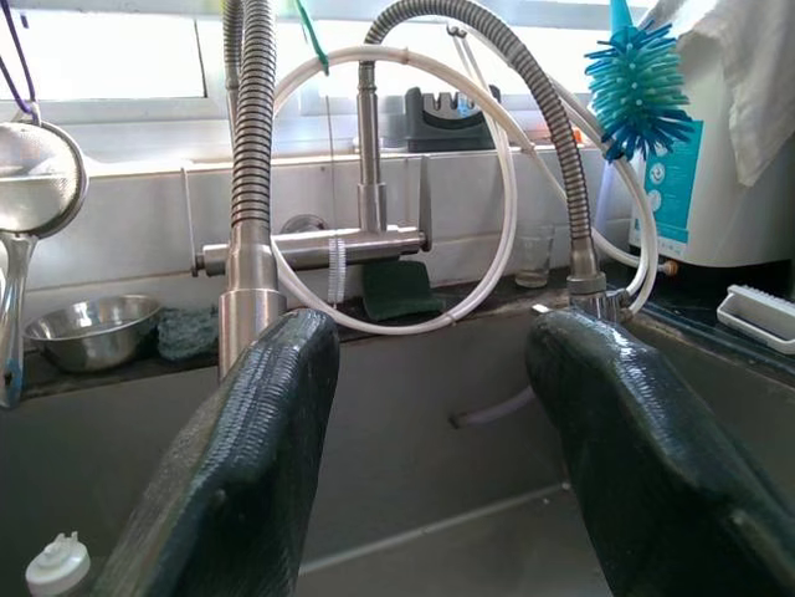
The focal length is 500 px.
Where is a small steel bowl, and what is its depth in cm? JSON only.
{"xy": [97, 335], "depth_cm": 33.9}
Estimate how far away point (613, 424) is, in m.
0.07
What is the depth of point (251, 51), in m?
0.20
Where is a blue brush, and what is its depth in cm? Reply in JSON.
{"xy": [636, 86], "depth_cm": 32.6}
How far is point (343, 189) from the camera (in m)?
0.42
